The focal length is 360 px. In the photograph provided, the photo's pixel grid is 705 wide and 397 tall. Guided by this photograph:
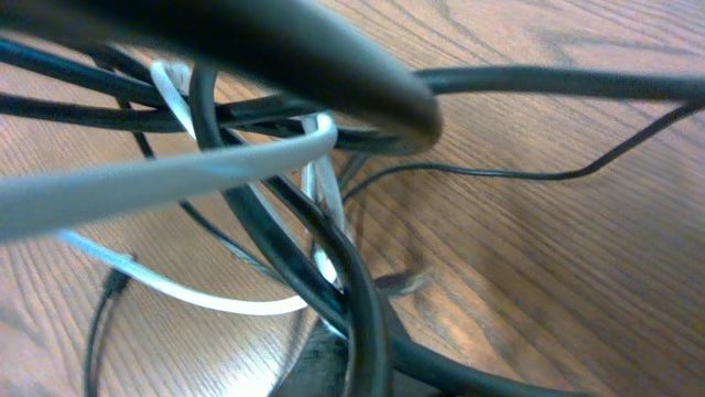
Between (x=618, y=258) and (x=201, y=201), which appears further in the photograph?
(x=201, y=201)

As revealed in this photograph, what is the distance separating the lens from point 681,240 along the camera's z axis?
0.21 meters

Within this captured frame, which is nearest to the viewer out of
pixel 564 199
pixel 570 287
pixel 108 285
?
pixel 570 287

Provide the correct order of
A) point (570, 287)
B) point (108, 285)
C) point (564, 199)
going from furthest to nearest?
point (108, 285), point (564, 199), point (570, 287)

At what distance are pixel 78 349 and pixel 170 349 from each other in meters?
0.07

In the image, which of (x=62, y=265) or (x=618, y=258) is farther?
(x=62, y=265)

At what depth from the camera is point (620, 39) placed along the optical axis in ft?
0.92

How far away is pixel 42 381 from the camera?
0.24m

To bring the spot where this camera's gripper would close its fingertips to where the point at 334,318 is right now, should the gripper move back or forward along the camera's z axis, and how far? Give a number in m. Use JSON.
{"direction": "back", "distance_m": 0.018}

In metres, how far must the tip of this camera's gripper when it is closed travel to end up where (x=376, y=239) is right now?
0.15

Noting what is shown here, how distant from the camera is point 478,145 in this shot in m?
0.26

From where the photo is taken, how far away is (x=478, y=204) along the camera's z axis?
244mm

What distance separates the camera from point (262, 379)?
0.716 ft

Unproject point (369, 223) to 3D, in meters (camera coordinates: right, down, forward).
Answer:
(0.014, 0.018, 0.251)

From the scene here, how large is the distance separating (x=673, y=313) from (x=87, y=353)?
366mm

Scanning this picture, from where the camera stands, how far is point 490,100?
278 millimetres

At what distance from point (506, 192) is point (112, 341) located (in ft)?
0.95

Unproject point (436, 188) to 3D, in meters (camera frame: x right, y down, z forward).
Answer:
(0.062, -0.006, 0.254)

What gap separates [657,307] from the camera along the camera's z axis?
0.655 ft

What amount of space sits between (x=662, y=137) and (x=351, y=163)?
21.5 cm

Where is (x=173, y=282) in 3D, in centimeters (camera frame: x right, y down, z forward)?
(-12.6, 6.2, 25.6)

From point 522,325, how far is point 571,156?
0.404 ft

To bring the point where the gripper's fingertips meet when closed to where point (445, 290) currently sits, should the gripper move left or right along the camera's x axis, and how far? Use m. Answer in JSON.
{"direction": "right", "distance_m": 0.060}

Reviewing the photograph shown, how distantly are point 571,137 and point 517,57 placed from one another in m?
0.08

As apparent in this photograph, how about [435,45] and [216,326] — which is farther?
[435,45]

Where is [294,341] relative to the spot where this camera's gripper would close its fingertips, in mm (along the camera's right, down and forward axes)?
(-34, 56, 130)

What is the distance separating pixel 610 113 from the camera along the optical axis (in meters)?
0.26
